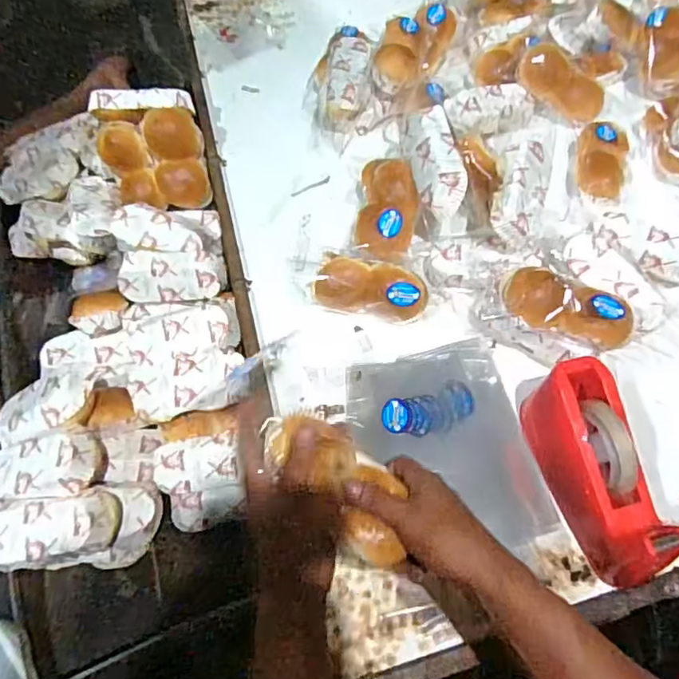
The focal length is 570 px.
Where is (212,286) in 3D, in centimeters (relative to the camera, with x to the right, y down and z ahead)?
(-16.7, -7.1, 76.4)

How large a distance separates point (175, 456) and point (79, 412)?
11.8 centimetres

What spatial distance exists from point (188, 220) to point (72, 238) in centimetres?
19.3

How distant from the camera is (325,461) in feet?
1.501

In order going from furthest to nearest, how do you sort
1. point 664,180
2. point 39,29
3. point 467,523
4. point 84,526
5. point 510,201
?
point 39,29 > point 664,180 > point 510,201 > point 84,526 > point 467,523

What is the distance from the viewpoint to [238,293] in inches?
29.20

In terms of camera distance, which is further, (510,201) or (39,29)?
(39,29)

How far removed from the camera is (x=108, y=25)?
4.494ft

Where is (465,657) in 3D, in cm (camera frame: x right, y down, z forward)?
(11.3, 28.4, 50.6)

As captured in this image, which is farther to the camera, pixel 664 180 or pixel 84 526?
pixel 664 180

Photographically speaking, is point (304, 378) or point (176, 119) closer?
point (304, 378)

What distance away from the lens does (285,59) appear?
101.3 cm

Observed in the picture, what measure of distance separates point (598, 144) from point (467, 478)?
538mm

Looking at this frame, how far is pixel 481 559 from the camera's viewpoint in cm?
40.1

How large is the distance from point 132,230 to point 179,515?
39.7cm

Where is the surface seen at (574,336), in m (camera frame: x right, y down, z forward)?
(0.262, -0.004, 0.616)

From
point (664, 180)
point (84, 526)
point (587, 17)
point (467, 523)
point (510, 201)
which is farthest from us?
point (587, 17)

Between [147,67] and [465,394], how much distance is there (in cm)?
126.6

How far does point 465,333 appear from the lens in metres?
0.692

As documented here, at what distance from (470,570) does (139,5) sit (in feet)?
5.035

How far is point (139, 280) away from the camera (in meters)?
0.777

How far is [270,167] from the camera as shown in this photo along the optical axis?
2.829ft

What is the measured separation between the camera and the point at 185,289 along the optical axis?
0.771m
